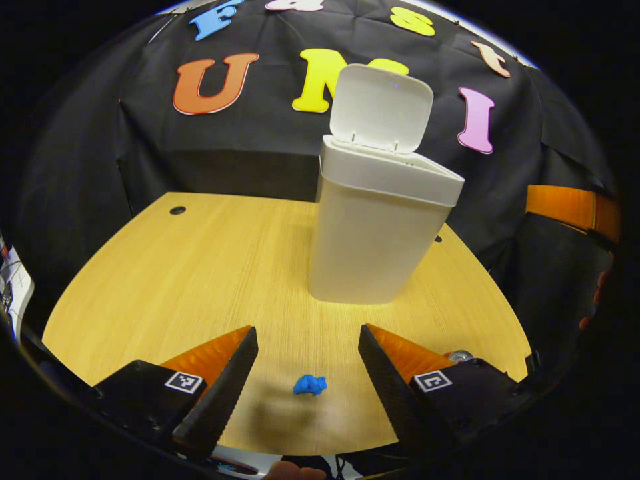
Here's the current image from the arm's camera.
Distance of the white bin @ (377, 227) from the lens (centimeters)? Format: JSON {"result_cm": 25.5}
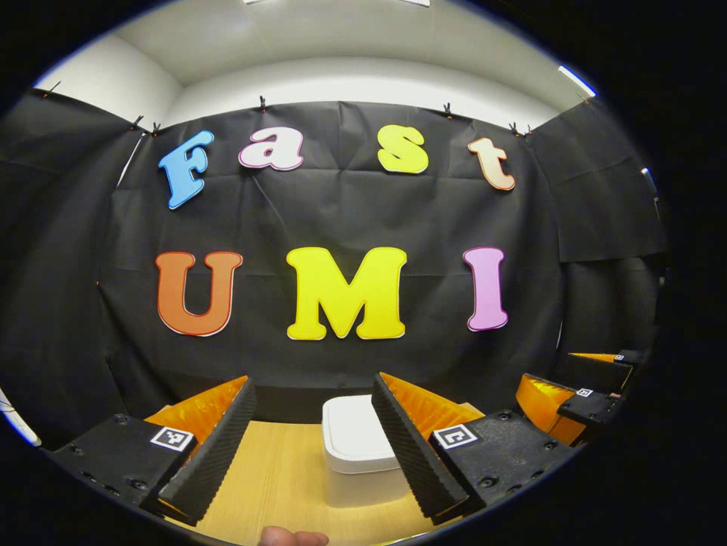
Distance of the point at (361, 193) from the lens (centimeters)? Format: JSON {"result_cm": 67.3}
